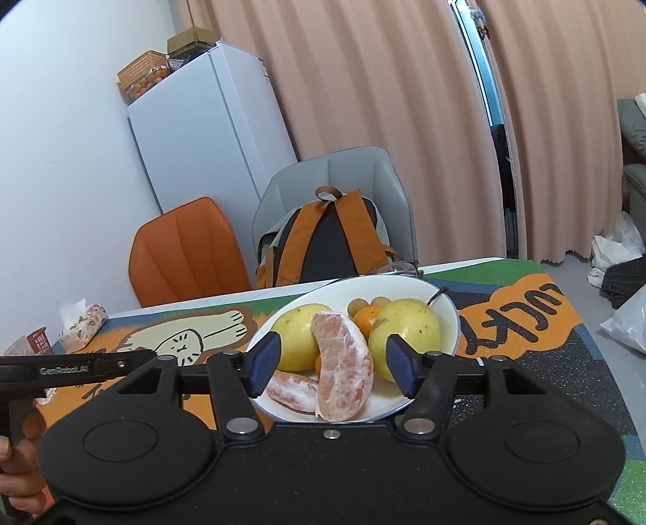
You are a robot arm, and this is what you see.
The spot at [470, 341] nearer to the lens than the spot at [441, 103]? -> yes
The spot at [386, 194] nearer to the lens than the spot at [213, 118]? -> yes
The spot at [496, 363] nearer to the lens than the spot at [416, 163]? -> yes
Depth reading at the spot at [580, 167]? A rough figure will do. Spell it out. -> one hundred eight centimetres
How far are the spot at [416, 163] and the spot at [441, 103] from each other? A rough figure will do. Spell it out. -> thirty-two centimetres
